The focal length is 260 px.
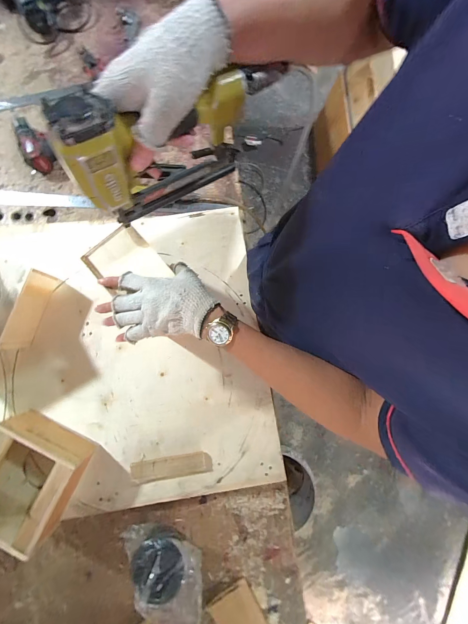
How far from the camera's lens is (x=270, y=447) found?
0.590 m

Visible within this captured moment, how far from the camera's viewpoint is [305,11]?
0.236m

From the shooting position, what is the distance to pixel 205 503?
59.0 cm

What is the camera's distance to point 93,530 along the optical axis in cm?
55.8

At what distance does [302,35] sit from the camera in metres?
0.256

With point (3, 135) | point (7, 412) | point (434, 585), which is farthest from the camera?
point (434, 585)

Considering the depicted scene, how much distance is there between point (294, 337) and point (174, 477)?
40.1 cm

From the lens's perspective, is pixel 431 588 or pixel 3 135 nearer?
pixel 3 135

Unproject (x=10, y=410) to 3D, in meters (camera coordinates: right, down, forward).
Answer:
(-0.462, 0.201, 0.525)

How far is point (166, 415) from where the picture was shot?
56.4 cm

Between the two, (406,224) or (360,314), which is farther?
(360,314)

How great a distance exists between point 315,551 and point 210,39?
5.472 feet

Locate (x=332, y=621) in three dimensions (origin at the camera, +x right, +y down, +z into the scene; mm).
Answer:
(405, 1300, 1249)

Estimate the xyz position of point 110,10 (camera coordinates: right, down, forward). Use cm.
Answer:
(-34.5, -83.9, 64.9)

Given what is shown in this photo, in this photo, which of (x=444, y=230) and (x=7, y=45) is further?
(x=7, y=45)

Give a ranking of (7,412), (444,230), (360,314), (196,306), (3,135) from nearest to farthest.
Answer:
(444,230)
(360,314)
(196,306)
(7,412)
(3,135)

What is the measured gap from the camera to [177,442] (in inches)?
22.09

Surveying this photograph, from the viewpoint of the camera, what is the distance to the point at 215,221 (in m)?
0.621

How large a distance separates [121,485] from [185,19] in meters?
0.702

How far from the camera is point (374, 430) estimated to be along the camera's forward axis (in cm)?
33.7

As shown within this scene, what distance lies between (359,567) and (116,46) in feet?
7.130

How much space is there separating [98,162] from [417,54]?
0.258 metres

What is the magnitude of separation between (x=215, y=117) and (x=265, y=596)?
0.866 meters
